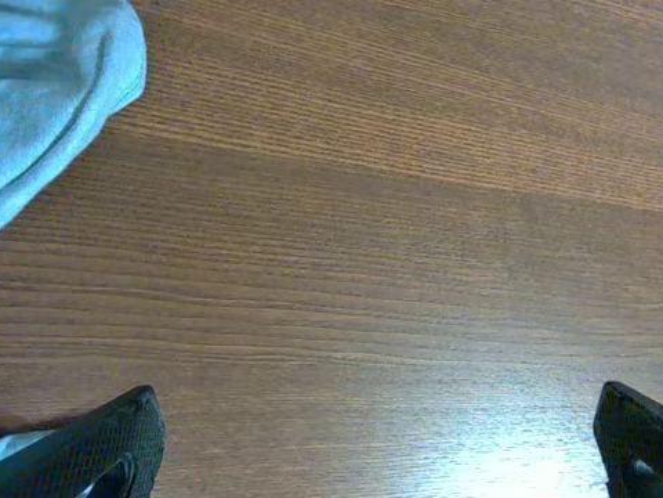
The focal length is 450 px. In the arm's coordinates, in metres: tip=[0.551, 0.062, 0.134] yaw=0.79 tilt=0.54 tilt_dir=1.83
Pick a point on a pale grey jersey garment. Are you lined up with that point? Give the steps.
Pale grey jersey garment: pixel (42, 57)
Spot straight below the gripper: (300, 314)
Gap right in the picture ≈ -0.110 m
Gap up in the picture ≈ 0.113 m
Picture right, in the arm's axes = (cos(yaw), sin(yaw)) = (cos(0.79), sin(0.79)) = (0.704, 0.710)
Picture up, in the arm's axes = (-sin(yaw), cos(yaw)) = (-0.710, 0.704)
Move = gap right * picture right + gap up * picture up = -0.110 * (0.704, 0.710) + 0.113 * (-0.710, 0.704) = (-0.158, 0.001) m
Target = tip + move = (0.551, 0.062) + (-0.158, 0.001) = (0.393, 0.063) m
Length of the move = sqrt((-0.158)^2 + 0.001^2) = 0.158 m
Lined up (within 0.02 m)? 0.158 >= 0.02, so no
